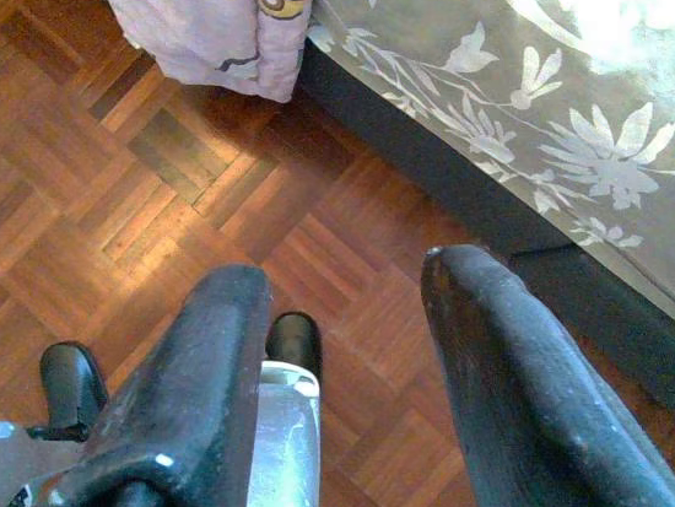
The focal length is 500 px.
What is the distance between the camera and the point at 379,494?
0.654 m

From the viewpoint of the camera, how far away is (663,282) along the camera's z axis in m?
0.401

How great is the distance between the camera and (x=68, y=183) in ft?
2.208

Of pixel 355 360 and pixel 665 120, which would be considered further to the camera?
pixel 355 360

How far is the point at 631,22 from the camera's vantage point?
265mm

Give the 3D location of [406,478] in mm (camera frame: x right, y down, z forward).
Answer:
(92, 299, 652)

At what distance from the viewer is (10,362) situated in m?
0.663

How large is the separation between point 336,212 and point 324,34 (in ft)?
0.892

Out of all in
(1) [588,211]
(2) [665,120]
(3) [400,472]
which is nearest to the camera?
(2) [665,120]

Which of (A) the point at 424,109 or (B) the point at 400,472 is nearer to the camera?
(A) the point at 424,109

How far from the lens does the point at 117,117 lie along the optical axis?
0.681 metres

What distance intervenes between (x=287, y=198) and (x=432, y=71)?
332mm

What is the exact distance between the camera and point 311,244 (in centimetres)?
67.3

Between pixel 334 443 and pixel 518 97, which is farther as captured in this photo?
pixel 334 443

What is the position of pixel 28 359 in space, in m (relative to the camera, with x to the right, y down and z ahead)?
(-0.418, 0.142, 0.662)

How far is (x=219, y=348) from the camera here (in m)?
0.064

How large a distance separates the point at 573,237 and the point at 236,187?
1.414 feet

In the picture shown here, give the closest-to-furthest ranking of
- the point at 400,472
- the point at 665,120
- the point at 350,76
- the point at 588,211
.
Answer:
the point at 665,120 → the point at 588,211 → the point at 350,76 → the point at 400,472

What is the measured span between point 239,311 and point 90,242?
68.1 centimetres

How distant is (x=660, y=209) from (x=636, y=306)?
157 millimetres

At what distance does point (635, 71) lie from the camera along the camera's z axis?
277 millimetres

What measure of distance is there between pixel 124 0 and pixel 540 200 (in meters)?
0.423

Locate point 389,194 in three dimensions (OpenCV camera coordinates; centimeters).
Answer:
(7.0, -8.1, 67.2)
